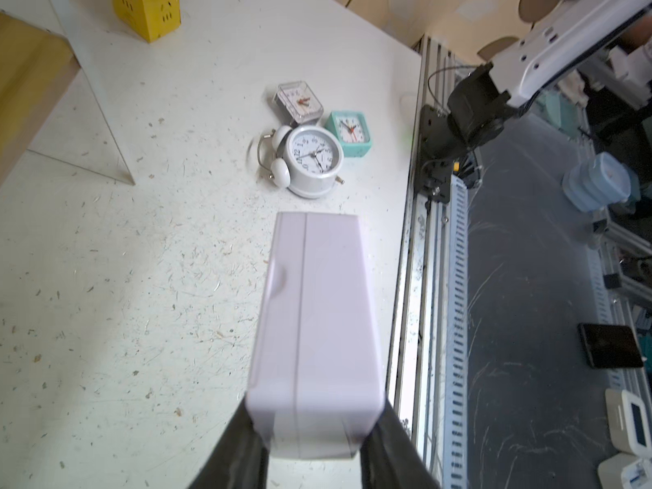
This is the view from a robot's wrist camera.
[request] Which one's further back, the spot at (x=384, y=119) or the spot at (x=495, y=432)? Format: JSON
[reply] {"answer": "spot at (x=384, y=119)"}
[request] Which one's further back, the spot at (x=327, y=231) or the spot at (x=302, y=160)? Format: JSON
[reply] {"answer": "spot at (x=302, y=160)"}
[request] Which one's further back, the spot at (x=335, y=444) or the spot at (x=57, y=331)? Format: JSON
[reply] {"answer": "spot at (x=57, y=331)"}
